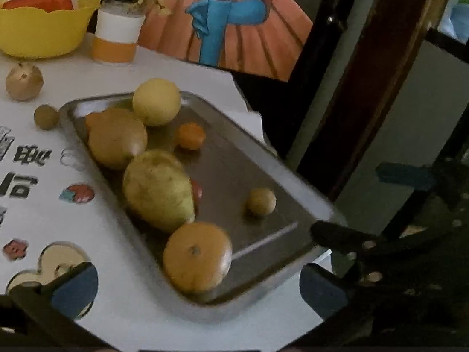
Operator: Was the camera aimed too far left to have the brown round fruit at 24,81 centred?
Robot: no
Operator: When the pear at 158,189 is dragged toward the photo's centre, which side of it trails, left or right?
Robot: left
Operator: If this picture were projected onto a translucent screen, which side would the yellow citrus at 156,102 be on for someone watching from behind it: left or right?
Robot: right
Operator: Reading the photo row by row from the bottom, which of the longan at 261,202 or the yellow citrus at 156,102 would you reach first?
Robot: the longan
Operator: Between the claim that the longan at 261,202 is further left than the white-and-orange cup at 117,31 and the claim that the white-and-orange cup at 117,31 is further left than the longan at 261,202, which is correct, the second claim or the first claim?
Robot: the second claim
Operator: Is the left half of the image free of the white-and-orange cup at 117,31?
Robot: no
